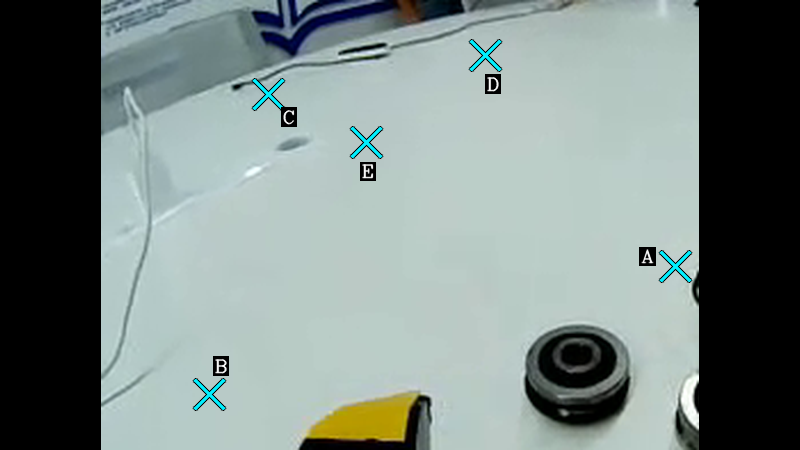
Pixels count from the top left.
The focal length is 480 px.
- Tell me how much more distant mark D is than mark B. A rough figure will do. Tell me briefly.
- 53cm.
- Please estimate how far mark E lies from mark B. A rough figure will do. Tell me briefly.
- Around 32cm, point to point.
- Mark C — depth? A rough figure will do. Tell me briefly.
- 80cm, roughly.
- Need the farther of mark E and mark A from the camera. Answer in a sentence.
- It's mark E.
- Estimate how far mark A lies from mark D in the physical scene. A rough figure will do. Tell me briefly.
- Approximately 62cm.
